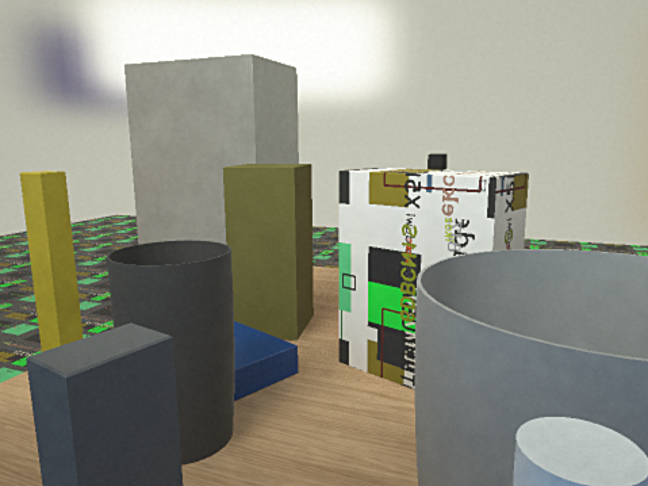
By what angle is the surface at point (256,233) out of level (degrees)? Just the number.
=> 90
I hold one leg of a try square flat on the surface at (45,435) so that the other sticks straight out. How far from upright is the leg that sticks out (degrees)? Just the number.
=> 90
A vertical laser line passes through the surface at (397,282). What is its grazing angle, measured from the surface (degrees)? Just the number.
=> 0
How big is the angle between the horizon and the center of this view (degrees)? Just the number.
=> 11
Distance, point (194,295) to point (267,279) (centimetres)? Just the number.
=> 21.5
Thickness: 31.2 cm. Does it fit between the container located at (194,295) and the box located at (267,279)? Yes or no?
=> no
